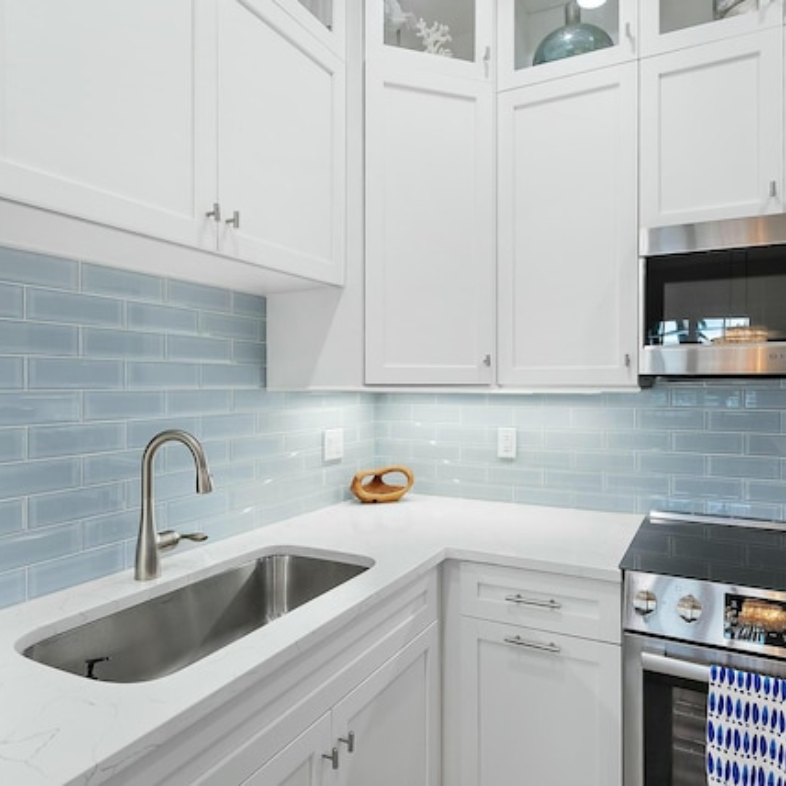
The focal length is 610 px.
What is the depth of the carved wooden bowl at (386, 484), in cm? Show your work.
Opposite edges: (350, 490), (414, 480)
True size ≈ 24.3 cm
Apparent size = sqrt((414 - 350)^2 + (490 - 480)^2) = 65 px
Depth = focal length * true size / apparent size = 610 * 24.3 / 65 = 228.0 cm
